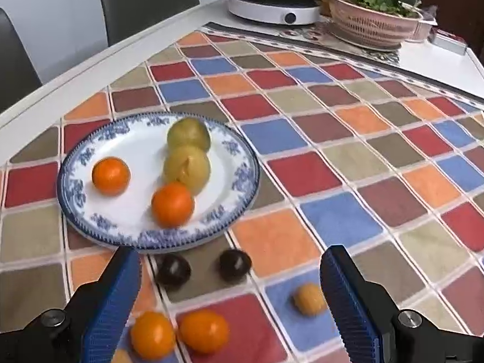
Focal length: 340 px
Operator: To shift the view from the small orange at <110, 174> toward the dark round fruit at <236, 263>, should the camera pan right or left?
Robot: right
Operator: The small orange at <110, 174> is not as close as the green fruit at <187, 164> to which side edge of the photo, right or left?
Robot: right
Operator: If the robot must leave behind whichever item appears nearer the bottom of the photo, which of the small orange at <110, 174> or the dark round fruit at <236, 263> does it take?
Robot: the small orange
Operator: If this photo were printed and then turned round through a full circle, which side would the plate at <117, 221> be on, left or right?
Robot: left
